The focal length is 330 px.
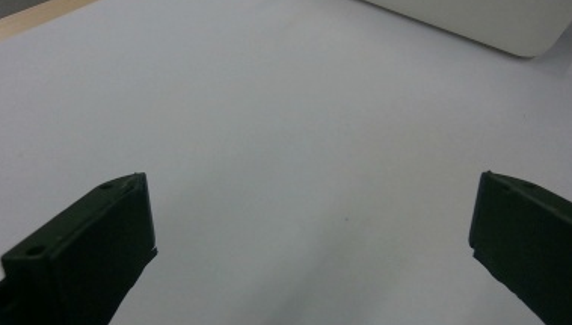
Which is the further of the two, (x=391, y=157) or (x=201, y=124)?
(x=201, y=124)

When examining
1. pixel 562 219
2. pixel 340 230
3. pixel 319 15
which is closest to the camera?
pixel 562 219

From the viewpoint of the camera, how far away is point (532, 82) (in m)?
0.263

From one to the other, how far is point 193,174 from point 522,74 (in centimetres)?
27.5

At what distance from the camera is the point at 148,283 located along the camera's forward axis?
169mm

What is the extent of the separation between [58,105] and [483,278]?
30.9 cm

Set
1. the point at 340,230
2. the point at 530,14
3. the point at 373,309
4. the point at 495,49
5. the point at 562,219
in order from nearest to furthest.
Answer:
the point at 562,219, the point at 373,309, the point at 340,230, the point at 530,14, the point at 495,49

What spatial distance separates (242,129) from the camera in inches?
9.31

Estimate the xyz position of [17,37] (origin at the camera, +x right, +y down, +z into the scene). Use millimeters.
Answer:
(-256, -120, 308)

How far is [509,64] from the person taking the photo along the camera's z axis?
0.278 m

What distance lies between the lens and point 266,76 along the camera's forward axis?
27.4 cm

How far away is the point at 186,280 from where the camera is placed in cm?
17.0

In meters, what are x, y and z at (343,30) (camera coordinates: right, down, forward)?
(0.055, -0.127, 0.315)

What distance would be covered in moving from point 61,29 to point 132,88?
13.1 cm

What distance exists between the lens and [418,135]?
0.760ft

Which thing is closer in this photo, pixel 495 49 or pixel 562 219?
pixel 562 219

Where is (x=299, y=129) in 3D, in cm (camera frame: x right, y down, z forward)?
(1.0, -2.4, 23.6)

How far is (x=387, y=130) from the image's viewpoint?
23.4cm

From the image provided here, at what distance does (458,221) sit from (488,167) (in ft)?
0.167

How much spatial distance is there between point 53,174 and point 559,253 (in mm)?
252

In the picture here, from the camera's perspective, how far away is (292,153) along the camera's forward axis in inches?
8.76

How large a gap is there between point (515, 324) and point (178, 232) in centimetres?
17.8

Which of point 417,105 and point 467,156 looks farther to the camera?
point 417,105
